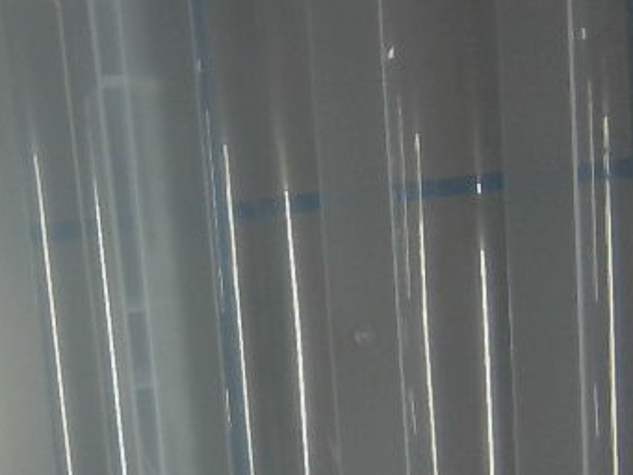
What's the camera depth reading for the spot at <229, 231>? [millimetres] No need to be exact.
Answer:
Approximately 465 mm.
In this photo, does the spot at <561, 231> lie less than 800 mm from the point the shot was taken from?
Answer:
yes
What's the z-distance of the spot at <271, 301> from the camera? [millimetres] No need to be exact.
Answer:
About 474 mm from the camera.
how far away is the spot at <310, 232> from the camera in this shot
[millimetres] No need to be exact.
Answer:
The depth is 472 mm.
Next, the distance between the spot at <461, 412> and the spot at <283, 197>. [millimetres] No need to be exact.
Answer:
I get 159 mm.
